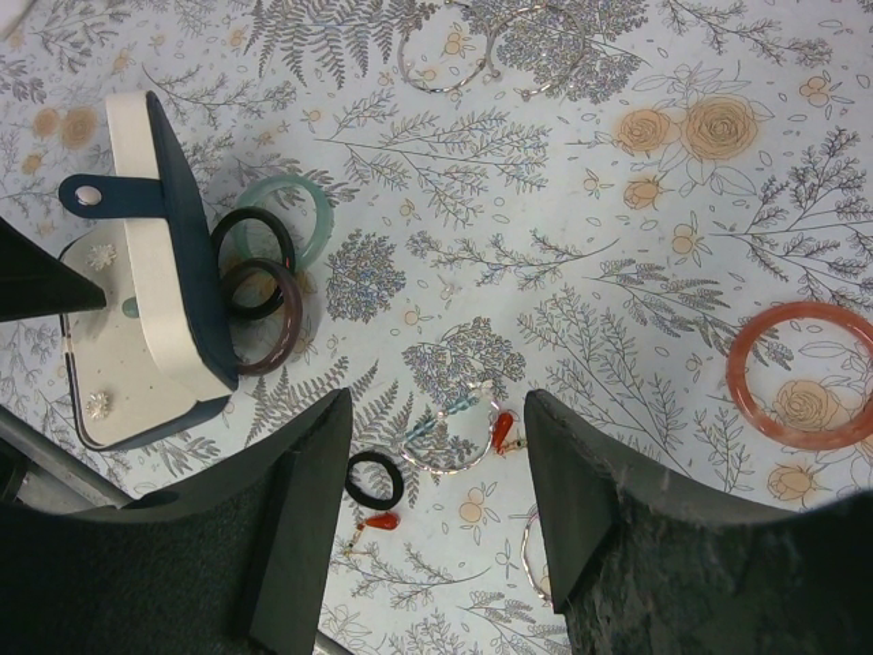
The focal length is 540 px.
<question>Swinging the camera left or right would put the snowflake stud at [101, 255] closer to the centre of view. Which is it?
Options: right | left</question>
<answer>left</answer>
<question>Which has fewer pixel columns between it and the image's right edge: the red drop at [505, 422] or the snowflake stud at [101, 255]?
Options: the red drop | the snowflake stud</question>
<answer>the red drop</answer>
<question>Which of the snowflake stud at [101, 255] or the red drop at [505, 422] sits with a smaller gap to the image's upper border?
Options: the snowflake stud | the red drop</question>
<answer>the snowflake stud</answer>
